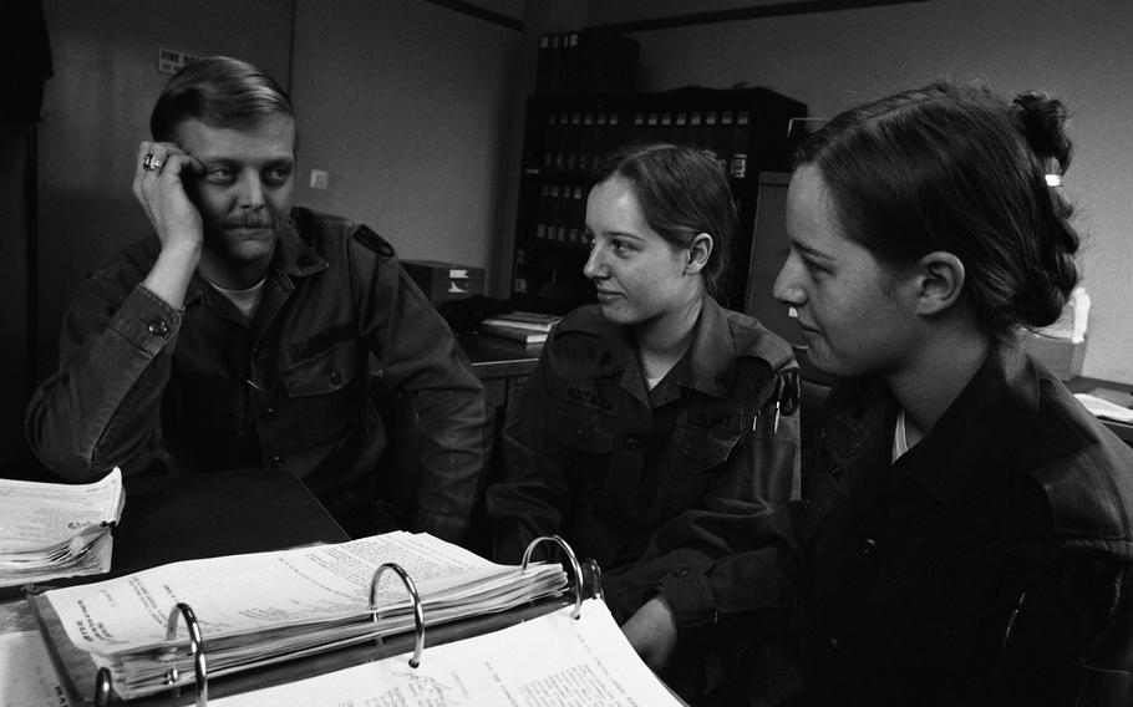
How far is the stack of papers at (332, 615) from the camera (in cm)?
56.2
